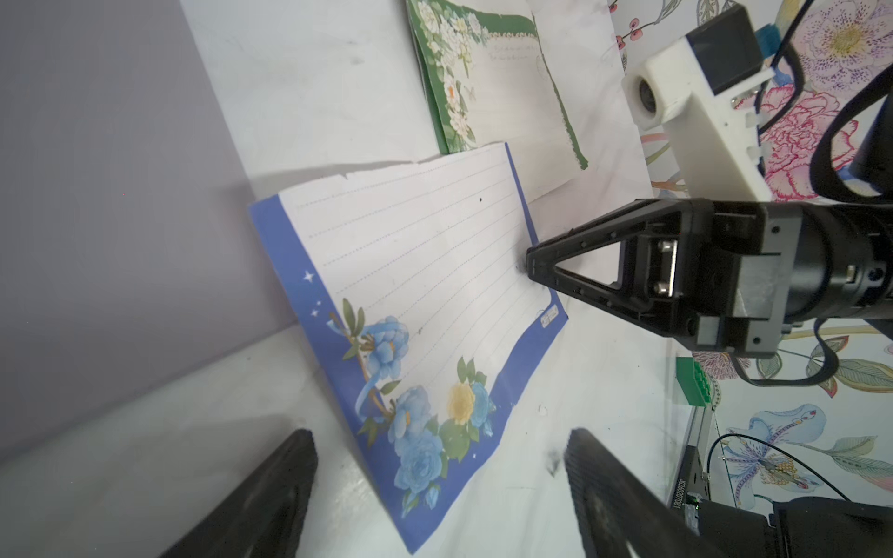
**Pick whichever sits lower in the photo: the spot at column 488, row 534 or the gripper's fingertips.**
the spot at column 488, row 534

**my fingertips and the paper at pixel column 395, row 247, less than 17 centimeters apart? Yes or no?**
yes

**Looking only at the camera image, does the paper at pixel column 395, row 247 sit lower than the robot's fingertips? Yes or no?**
no

